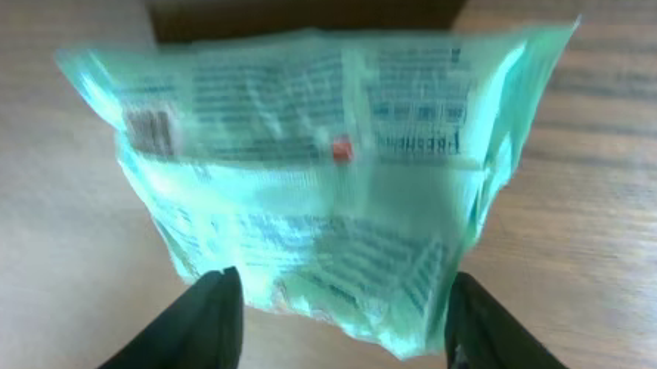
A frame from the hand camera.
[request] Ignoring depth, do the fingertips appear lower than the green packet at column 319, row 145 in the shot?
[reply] Yes
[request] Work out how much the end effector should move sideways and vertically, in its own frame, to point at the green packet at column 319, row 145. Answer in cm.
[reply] Left 0.2 centimetres and up 2.4 centimetres
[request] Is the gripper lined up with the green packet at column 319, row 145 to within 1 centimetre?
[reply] No
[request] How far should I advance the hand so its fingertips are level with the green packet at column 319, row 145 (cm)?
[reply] About 2.1 centimetres
